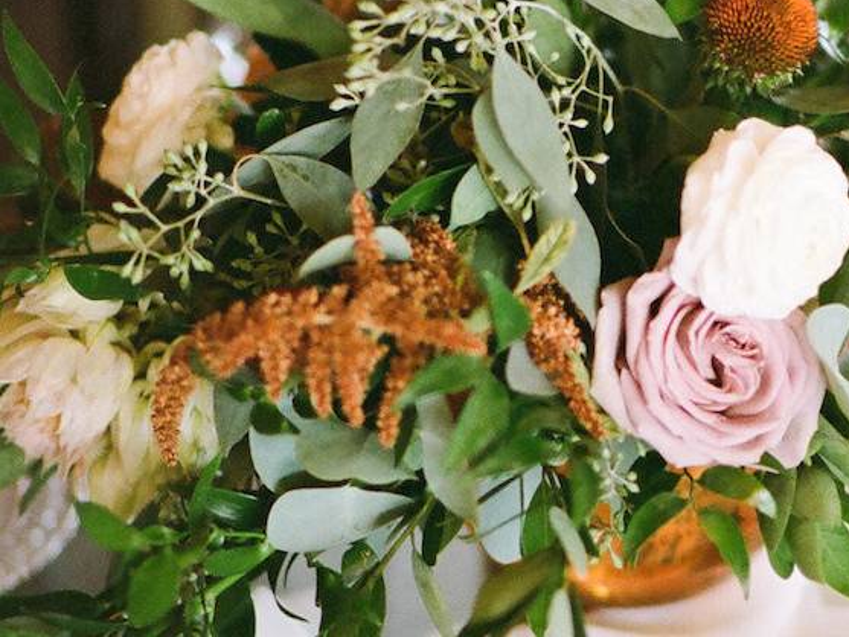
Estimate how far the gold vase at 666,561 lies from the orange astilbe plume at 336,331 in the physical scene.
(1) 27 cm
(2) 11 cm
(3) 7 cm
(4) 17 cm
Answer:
(1) 27 cm
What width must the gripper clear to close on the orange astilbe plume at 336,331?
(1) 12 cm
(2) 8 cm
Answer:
(2) 8 cm
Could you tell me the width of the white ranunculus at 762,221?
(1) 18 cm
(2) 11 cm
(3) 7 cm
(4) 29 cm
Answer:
(3) 7 cm
